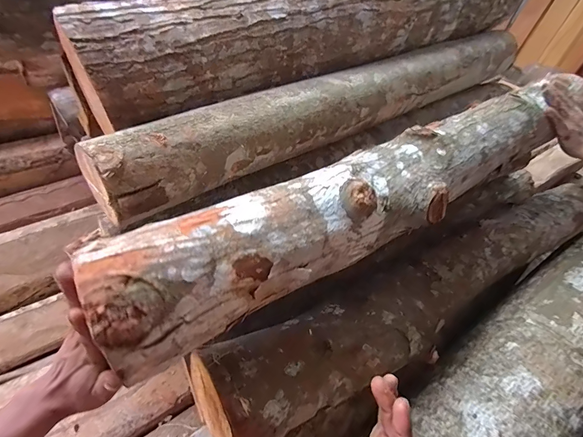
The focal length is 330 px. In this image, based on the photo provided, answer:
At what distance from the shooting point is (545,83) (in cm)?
80.5

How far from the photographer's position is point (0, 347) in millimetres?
668

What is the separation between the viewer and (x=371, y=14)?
2.152 ft

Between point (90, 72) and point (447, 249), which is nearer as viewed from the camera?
point (90, 72)

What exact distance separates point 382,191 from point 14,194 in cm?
101.4

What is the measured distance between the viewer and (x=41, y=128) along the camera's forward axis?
38.22 inches

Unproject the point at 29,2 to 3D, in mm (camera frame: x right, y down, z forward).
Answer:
(-403, -331, 480)

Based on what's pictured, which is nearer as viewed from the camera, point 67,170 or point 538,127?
point 538,127

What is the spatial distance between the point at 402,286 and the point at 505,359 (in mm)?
217

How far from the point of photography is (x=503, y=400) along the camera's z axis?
57.6 cm

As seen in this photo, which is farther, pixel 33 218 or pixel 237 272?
pixel 33 218

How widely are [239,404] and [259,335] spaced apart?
0.120 m

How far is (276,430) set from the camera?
440 millimetres

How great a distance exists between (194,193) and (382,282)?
39.6 cm

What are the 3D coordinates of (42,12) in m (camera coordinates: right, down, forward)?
(-0.390, -0.321, 0.490)

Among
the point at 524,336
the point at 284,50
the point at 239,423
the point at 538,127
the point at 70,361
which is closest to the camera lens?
the point at 70,361

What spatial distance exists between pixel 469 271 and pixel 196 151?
1.943ft

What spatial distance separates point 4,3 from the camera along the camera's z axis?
0.467m

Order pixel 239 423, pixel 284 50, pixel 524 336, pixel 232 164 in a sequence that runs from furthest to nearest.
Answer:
pixel 524 336, pixel 284 50, pixel 232 164, pixel 239 423

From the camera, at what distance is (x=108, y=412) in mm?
666

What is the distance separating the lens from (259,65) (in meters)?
0.552

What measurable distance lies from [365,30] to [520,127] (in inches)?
14.50

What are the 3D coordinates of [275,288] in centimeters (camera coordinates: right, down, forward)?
(-2.1, 8.5, 40.4)
